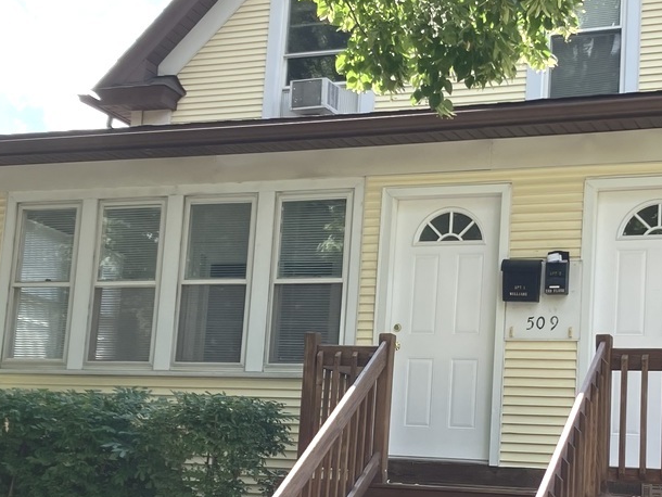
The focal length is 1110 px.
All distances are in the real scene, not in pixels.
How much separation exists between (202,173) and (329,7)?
232 centimetres

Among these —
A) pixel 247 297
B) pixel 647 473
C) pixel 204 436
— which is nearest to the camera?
pixel 647 473

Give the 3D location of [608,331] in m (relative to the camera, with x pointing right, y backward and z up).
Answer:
(2.10, -8.30, -0.63)

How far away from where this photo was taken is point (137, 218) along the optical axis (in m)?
10.5

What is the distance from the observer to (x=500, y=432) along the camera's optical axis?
8.44 metres

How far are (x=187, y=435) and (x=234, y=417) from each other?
384 mm

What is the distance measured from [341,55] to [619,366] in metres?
3.01

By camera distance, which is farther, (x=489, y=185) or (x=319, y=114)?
(x=319, y=114)

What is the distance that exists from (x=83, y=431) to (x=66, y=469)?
0.30 m

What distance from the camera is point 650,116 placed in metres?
8.01

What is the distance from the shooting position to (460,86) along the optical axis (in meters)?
10.0

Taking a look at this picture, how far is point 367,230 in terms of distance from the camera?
9.36 m

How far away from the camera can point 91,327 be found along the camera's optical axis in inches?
409

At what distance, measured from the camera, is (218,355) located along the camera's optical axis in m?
9.82

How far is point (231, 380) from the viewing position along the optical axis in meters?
9.58

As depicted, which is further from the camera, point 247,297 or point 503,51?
point 247,297

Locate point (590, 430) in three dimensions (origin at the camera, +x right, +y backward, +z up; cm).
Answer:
(158, -664, -110)

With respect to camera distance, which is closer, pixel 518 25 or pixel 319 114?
pixel 518 25

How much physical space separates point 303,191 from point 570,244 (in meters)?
2.44

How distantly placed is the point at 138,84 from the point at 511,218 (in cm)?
453

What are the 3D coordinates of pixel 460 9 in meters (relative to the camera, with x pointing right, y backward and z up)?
(0.88, -7.59, 1.61)

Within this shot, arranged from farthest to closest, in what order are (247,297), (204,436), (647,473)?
(247,297), (204,436), (647,473)

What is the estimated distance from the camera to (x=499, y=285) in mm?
8728
